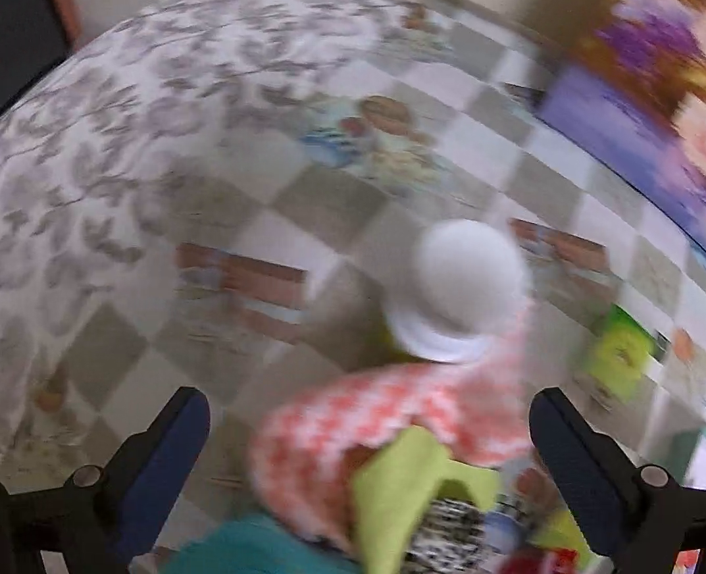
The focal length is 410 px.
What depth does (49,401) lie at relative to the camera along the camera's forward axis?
0.22 metres

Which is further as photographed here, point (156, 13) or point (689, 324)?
point (156, 13)

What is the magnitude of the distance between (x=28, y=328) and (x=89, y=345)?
0.215 ft

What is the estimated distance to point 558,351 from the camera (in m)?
0.26

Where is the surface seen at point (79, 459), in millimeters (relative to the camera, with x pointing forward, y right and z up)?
(207, -184, -116)

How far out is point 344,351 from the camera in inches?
9.97

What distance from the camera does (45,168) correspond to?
288 millimetres

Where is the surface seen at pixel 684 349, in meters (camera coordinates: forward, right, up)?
(0.269, 0.296, -0.059)

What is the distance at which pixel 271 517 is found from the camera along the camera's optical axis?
176 millimetres

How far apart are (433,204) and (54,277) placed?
0.30 metres

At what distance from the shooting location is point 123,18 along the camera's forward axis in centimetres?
78.7

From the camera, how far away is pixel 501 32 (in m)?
0.35

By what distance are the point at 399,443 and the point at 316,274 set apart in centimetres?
12.8

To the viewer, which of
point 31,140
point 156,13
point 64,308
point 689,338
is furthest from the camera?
point 156,13

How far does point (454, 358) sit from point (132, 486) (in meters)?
0.16

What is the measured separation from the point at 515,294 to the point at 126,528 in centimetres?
15.9

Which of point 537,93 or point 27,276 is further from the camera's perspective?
point 537,93

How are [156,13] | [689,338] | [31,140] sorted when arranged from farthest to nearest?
1. [156,13]
2. [31,140]
3. [689,338]

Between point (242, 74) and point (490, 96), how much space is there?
24.5 centimetres

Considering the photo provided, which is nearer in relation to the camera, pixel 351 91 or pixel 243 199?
pixel 243 199

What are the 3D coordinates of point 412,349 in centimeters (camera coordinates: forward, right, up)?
(19.6, 2.9, -3.1)

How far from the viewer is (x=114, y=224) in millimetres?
272

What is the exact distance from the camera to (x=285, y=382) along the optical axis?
243mm
